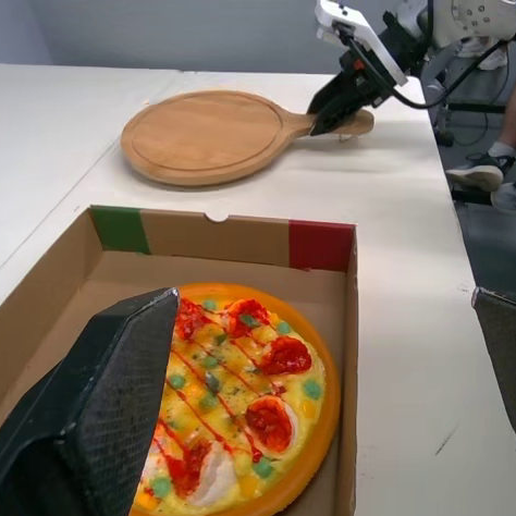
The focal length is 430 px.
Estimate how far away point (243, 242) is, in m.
0.34
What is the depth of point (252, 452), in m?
0.22
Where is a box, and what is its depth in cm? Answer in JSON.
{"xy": [118, 255], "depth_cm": 35.9}
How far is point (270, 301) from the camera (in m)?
0.30
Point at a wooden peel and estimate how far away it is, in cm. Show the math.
Location: (207, 136)
Endpoints: (122, 147), (312, 126)
Span in pixels = √((312 - 122)² + (147 - 126)²) = 191 px
Actual span ≈ 20.9 cm
Distance = focal length · actual span / span in pixels = 430 · 20.9 / 191 = 47.1 cm
